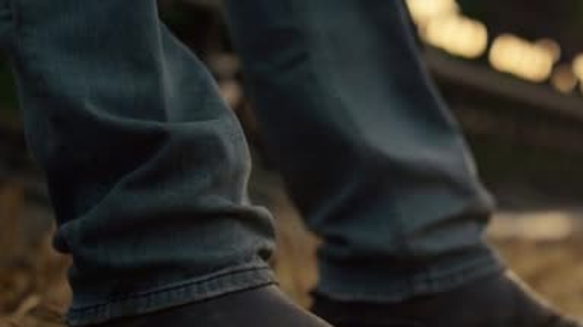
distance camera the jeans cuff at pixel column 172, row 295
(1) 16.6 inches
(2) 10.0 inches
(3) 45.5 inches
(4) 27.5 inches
3
